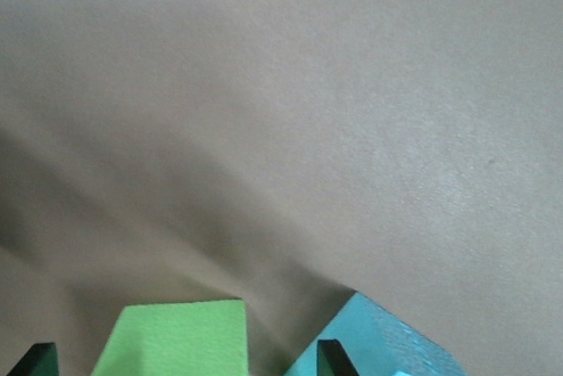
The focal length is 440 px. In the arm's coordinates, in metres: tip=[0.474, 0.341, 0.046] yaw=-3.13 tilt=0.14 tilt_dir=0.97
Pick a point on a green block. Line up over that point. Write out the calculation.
Green block: at (174, 372)
Going straight down, the gripper lands at: (202, 285)
Gap right in the image ≈ -0.006 m
Gap up in the image ≈ -0.012 m
Image right, in the arm's axes = (cos(yaw), sin(yaw)) = (cos(-3.13), sin(-3.13)) = (-1.000, -0.012)
Image up, in the arm's axes = (-sin(yaw), cos(yaw)) = (0.012, -1.000)
Move = gap right * image right + gap up * image up = -0.006 * (-1.000, -0.012) + (-0.012) * (0.012, -1.000) = (0.006, 0.012) m
Target = tip + move = (0.474, 0.341) + (0.006, 0.012) = (0.480, 0.353) m
Length of the move = sqrt(0.006^2 + 0.012^2) = 0.013 m
Lined up already (within 0.02 m)? 0.013 < 0.02, so yes
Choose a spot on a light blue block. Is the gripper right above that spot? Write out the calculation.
Light blue block: at (397, 367)
Going straight down, the gripper lands at: (202, 285)
Gap right in the image ≈ 0.076 m
Gap up in the image ≈ -0.005 m
Image right, in the arm's axes = (cos(yaw), sin(yaw)) = (cos(-3.13), sin(-3.13)) = (-1.000, -0.012)
Image up, in the arm's axes = (-sin(yaw), cos(yaw)) = (0.012, -1.000)
Move = gap right * image right + gap up * image up = 0.076 * (-1.000, -0.012) + (-0.005) * (0.012, -1.000) = (-0.076, 0.004) m
Target = tip + move = (0.474, 0.341) + (-0.076, 0.004) = (0.398, 0.345) m
Length of the move = sqrt((-0.076)^2 + 0.004^2) = 0.076 m
Lined up (within 0.02 m)? 0.076 >= 0.02, so no
